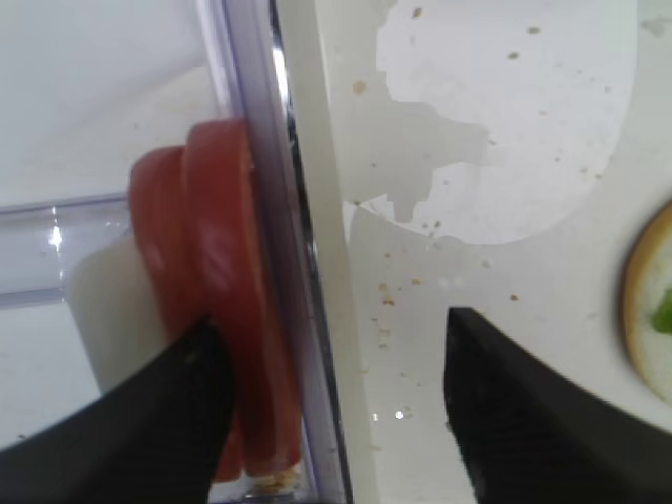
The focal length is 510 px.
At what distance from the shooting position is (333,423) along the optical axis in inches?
7.69

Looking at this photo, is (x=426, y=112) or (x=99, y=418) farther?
(x=426, y=112)

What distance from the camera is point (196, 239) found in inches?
4.30

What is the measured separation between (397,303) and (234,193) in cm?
8.6

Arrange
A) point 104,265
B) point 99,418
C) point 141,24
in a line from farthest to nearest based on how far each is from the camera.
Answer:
point 141,24
point 104,265
point 99,418

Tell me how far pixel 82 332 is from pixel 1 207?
8.1 cm

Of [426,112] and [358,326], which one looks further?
[358,326]

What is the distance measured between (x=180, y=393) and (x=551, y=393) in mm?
62

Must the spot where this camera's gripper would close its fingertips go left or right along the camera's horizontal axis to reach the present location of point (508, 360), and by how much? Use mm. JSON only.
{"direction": "right", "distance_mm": 29}

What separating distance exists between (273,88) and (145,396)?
0.318ft

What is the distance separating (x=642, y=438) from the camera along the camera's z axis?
0.07m

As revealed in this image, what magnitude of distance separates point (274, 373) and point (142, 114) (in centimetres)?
8.6

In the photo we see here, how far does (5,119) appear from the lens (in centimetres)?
15.4

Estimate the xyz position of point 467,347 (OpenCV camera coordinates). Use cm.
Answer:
(2.7, 2.5, 10.9)

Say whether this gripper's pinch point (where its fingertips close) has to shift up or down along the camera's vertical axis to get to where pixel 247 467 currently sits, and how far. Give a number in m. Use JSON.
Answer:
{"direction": "down", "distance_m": 0.032}

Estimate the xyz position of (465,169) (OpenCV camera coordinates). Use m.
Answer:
(0.040, -0.018, 0.159)

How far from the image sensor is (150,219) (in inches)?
4.25

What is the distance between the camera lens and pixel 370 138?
6.10 inches

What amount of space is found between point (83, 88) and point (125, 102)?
1.2 cm

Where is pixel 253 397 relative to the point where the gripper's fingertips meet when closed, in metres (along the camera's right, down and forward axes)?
(-0.021, 0.012, 0.000)

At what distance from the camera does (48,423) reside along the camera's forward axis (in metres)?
0.20

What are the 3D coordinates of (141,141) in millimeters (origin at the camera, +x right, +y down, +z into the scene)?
(-59, -26, 157)

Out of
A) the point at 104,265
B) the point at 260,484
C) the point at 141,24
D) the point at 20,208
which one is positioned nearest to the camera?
the point at 104,265

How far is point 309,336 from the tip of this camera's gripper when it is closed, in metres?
0.06

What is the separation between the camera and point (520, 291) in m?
0.17

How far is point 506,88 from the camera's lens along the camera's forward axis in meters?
0.15

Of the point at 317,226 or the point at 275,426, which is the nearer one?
the point at 275,426
